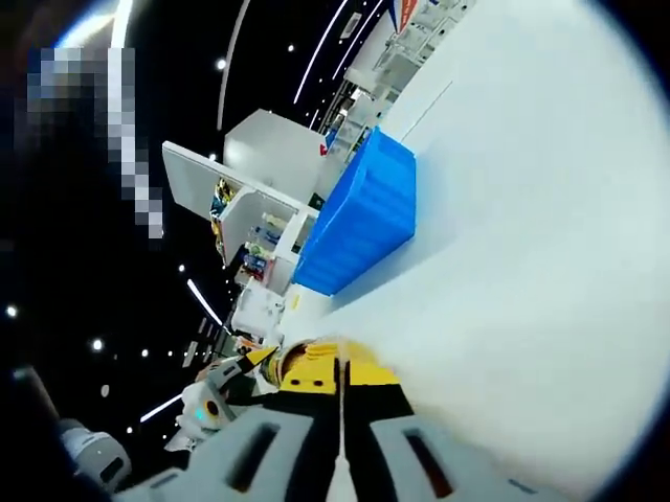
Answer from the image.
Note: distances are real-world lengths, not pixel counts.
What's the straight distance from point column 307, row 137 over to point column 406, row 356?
372.5 centimetres
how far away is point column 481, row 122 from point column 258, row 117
396.0 centimetres
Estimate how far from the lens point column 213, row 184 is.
127.9 centimetres
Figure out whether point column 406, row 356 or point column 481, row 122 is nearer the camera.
Point column 406, row 356
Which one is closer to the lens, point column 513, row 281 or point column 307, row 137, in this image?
Point column 513, row 281
